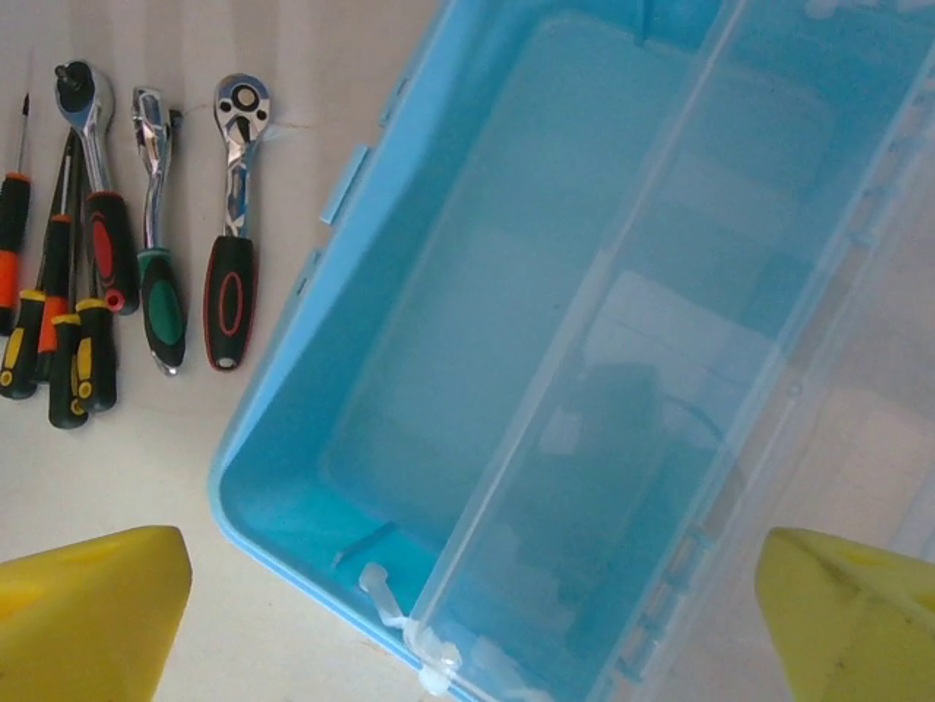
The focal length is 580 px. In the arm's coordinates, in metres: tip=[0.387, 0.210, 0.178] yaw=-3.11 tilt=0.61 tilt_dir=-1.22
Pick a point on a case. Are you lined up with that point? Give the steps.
Case: at (424, 380)
Spot straight below the gripper: (550, 467)
Offset right in the picture ≈ -0.058 m
Offset up in the picture ≈ 0.038 m
Picture right, in the arm's axes = (cos(yaw), sin(yaw)) = (cos(-3.11), sin(-3.11)) = (-1.000, -0.032)
Picture up, in the arm's axes = (-sin(yaw), cos(yaw)) = (0.032, -1.000)
Move = offset right * picture right + offset up * picture up = -0.058 * (-1.000, -0.032) + 0.038 * (0.032, -1.000) = (0.059, -0.036) m
New position = tip + move = (0.387, 0.210) + (0.059, -0.036) = (0.446, 0.174) m
Distance to move = sqrt(0.059^2 + (-0.036)^2) = 0.069 m
Lined up (within 0.02 m)? 0.069 >= 0.02, so no
